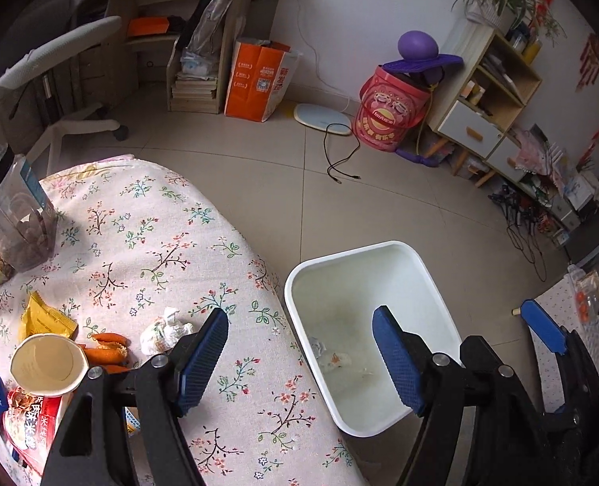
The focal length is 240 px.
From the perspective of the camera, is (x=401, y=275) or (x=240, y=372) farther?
(x=401, y=275)

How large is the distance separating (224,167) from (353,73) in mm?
791

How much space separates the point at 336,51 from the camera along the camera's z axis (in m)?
0.860

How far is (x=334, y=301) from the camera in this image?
15.74 inches

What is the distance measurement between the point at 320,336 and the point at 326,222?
334mm

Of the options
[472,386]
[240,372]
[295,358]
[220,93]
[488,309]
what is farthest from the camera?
[220,93]

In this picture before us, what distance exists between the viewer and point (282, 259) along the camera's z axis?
598 millimetres

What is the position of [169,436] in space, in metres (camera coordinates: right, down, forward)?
(-0.033, 0.048, 0.040)

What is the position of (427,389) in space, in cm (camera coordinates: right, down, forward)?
(4.1, 4.7, 6.0)

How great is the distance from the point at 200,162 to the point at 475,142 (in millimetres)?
1204

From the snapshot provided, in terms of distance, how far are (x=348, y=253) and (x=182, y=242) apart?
20.9cm

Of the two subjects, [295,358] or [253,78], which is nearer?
[295,358]

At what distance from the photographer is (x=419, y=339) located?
8.3cm

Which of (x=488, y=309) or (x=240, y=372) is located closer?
(x=240, y=372)

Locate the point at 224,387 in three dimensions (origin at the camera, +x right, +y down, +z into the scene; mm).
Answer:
(-72, 139, 198)

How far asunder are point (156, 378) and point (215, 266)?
8.13 inches

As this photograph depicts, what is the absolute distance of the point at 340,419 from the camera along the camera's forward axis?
19.8 cm

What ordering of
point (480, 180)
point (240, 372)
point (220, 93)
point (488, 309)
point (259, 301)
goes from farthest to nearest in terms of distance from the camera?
point (480, 180), point (220, 93), point (488, 309), point (259, 301), point (240, 372)

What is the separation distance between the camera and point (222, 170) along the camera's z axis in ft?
2.351

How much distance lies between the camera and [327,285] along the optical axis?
340 millimetres

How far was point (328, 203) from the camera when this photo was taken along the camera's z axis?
2.425ft

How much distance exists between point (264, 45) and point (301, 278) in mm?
1003

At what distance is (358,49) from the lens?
83.8cm
